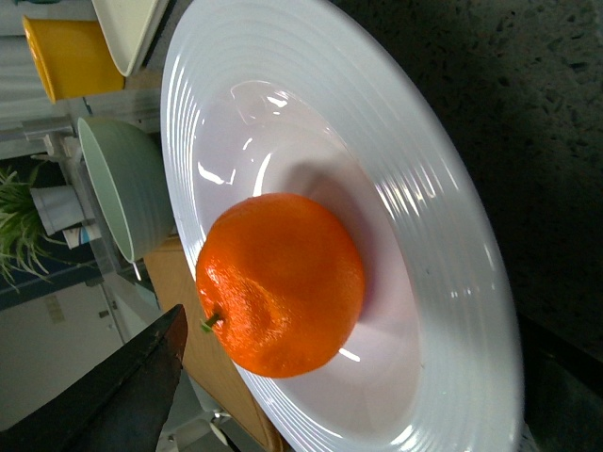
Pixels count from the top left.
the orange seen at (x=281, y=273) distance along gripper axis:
2.6 cm
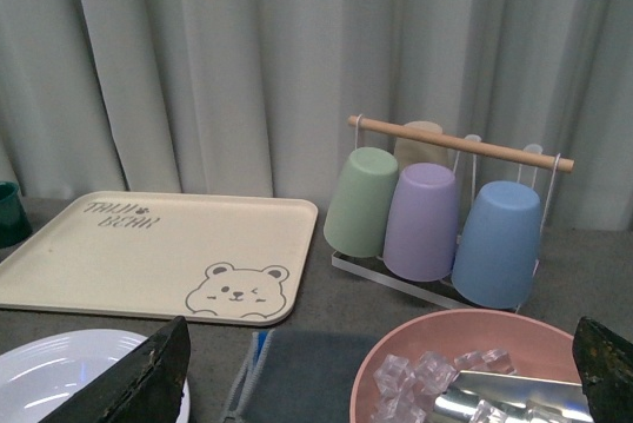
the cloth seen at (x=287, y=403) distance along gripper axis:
19.7 cm
